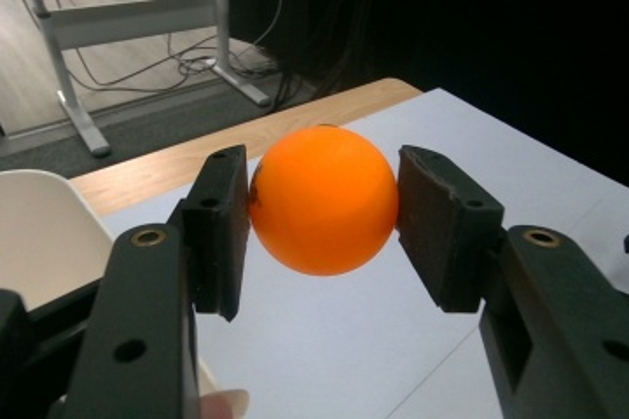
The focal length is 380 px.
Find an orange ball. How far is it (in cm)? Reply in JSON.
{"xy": [322, 185], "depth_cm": 10.4}
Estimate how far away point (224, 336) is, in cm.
30.1
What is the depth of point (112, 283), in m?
0.064
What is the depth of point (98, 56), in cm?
211.3
